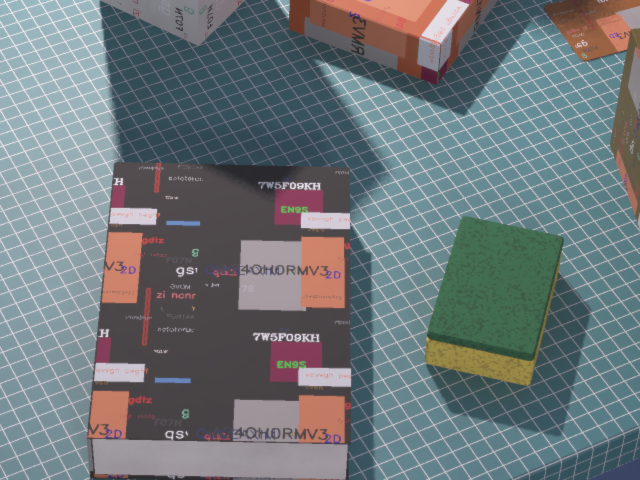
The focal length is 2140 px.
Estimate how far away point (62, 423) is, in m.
1.098
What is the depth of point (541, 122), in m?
1.257
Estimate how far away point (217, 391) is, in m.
1.072
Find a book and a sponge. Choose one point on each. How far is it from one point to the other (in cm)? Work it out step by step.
Book: pixel (224, 325), depth ≈ 110.1 cm
Sponge: pixel (494, 300), depth ≈ 112.7 cm
Gap across the image ≈ 14.1 cm
Depth gap = 112.7 - 110.1 = 2.6 cm
Straight-line distance = sqrt(gap across the image^2 + depth gap^2) = sqrt(14.1^2 + 2.6^2) = 14.3 cm
